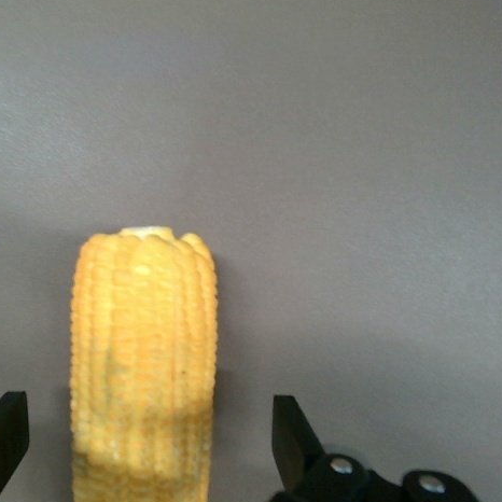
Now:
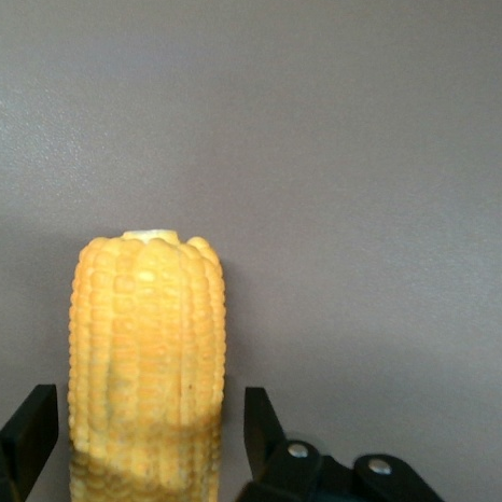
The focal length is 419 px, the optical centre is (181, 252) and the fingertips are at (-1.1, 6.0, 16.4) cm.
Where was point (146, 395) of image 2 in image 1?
[142, 380]
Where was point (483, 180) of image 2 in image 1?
[463, 179]
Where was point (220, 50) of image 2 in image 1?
[213, 53]
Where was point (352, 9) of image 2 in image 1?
[340, 13]
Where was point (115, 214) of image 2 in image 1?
[114, 212]
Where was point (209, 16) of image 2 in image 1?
[202, 21]
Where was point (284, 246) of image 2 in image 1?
[274, 241]
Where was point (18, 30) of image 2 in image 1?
[21, 35]
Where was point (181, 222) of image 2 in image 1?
[176, 219]
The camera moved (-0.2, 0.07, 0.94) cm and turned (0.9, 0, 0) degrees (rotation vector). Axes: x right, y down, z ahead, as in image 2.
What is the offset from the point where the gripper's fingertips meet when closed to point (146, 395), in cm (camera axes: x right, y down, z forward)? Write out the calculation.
In image 1: (142, 380)
Lens distortion: small
With the camera's turn undone = (142, 380) rotated by (-0.9, 0, 0) degrees = (142, 387)
Parallax in y = 387 - 395 = -8 px, too small to triangulate
Depth ≈ 12.0 cm
Right of the camera = (x - centre x) × depth / focal length = (146 - 181) × 12.0 / 419 = -1.0 cm
Down from the camera = (y - centre y) × depth / focal length = (395 - 252) × 12.0 / 419 = 4.1 cm
From the fingertips = (right, down, depth) - fingertips = (-1.0, 4.1, 12.0) - (-1.1, 6.0, 16.4) = (0.1, -1.9, -4.4) cm
If I closed now, would that point be between the fingertips? no
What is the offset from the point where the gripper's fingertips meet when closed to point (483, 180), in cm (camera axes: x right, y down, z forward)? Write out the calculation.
In image 1: (463, 179)
Lens distortion: small
With the camera's turn undone = (463, 179) rotated by (-0.9, 0, 0) degrees = (462, 186)
Parallax in x = 462 - 483 = -21 px
Pixels from centre = 462 - 181 = 281 px
Depth = (focal length × move right - pixels from centre × move ahead) / parallax = (419 × (-0.2) - 281 × 0.94) / (-21) = (-83.8 - 264.14) / (-21) = -347.94 / (-21) = 16.6 cm
Right of the camera = (x - centre x) × depth / focal length = (483 - 181) × 16.6 / 419 = 12.0 cm
Down from the camera = (y - centre y) × depth / focal length = (180 - 252) × 16.6 / 419 = -2.9 cm
From the fingertips = (right, down, depth) - fingertips = (12.0, -2.9, 16.6) - (-1.1, 6.0, 16.4) = (13.1, -8.9, 0.2) cm
If I closed now, would that point be between the fingertips? no
